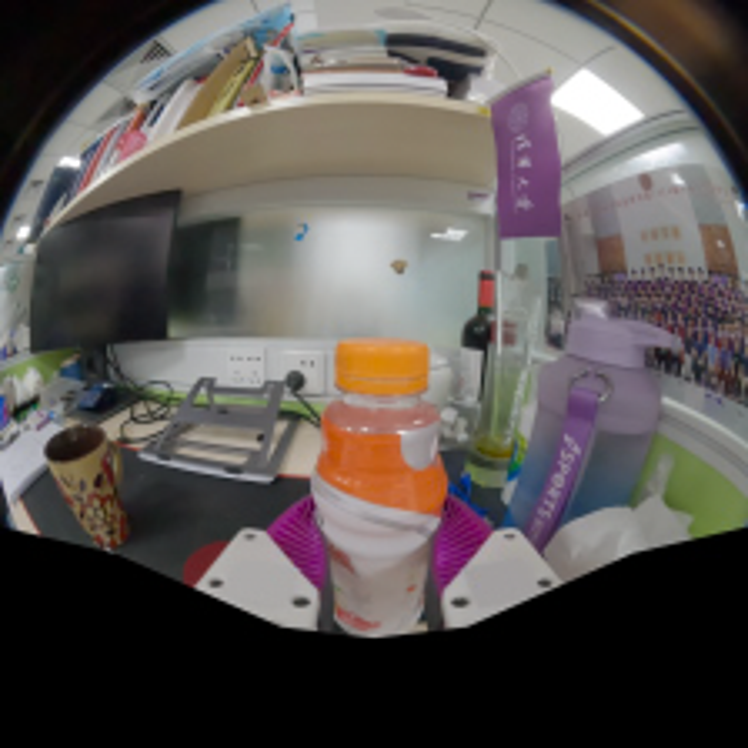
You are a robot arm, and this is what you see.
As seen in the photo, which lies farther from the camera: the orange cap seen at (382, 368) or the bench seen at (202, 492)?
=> I'd go with the bench.
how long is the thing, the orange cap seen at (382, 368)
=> around 0.032 metres
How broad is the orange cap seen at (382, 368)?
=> Close to 0.017 metres.
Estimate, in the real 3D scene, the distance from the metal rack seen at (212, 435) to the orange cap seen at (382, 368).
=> approx 0.445 metres
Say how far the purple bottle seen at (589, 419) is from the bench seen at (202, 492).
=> ~0.373 metres
